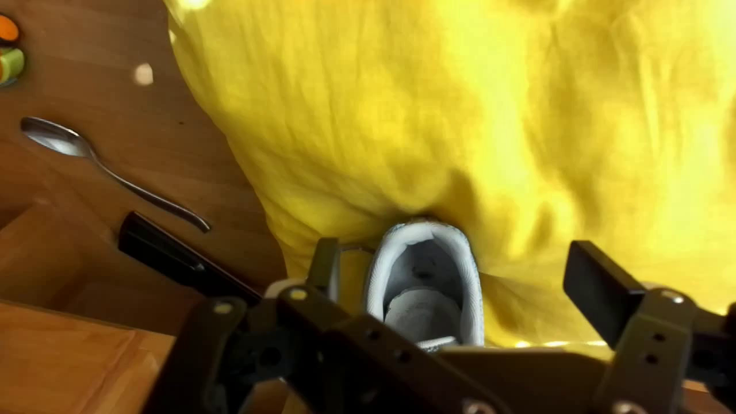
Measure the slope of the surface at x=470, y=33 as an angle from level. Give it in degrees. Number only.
30
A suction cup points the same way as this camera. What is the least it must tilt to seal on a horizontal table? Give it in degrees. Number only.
38
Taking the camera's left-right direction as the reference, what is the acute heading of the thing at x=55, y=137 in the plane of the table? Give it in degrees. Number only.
32
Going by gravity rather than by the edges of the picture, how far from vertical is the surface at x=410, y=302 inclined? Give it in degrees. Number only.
8
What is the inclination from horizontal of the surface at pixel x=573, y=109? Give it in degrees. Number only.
33
